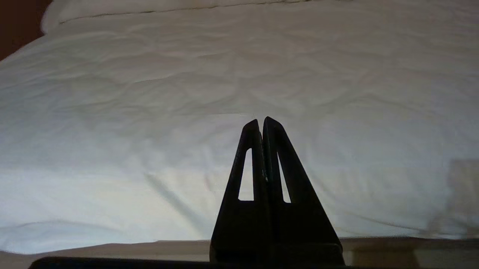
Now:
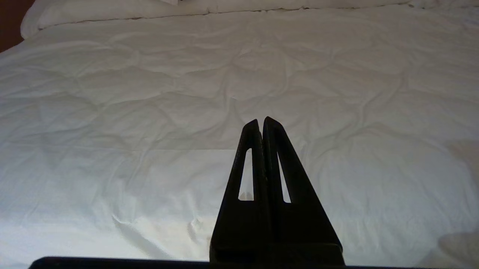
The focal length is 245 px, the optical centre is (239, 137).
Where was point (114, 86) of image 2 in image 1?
[134, 68]
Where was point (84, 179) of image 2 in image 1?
[116, 139]
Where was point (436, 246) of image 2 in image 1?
[417, 190]
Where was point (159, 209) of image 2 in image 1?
[181, 161]
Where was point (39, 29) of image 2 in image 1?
[60, 22]
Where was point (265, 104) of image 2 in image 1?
[269, 80]
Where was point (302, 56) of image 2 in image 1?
[303, 42]
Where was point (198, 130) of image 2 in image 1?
[211, 100]
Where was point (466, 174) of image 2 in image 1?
[444, 131]
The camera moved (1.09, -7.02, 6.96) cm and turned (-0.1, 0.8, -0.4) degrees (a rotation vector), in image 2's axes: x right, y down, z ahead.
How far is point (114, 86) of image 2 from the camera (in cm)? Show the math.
In image 1: (134, 68)
Lens distortion: small
Corrected for the turn = (134, 68) rotated by (0.1, -0.8, 0.4) degrees = (130, 66)
Disparity in y = 66 - 86 = -20 px
Pixels from centre = 66 - 137 = -71 px
Depth = (focal length * move down - pixels from centre * move ahead) / disparity = (245 * (-7.02) - (-71) * 6.96) / (-20) = (-1719.9 - (-494.16)) / (-20) = -1225.74 / (-20) = 61.3 cm
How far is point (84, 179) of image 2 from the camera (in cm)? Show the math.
In image 1: (116, 139)
Lens distortion: small
Corrected for the turn = (116, 139) rotated by (0.1, -0.8, 0.4) degrees = (112, 138)
Disparity in y = 138 - 179 = -41 px
Pixels from centre = 138 - 137 = 1 px
Depth = (focal length * move down - pixels from centre * move ahead) / disparity = (245 * (-7.02) - 1 * 6.96) / (-41) = (-1719.9 - 6.96) / (-41) = -1726.86 / (-41) = 42.1 cm
